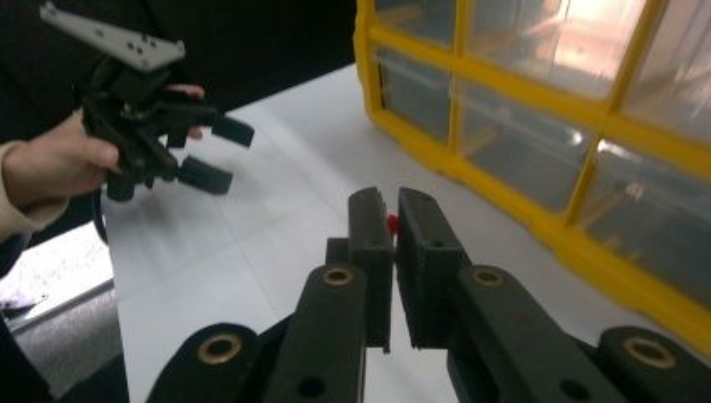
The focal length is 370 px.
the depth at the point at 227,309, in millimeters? 287 millimeters
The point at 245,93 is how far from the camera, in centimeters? 120.9 centimeters
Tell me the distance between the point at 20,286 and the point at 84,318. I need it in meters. 0.311 meters
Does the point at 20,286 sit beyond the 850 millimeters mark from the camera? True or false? true
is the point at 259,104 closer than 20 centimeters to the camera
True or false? false
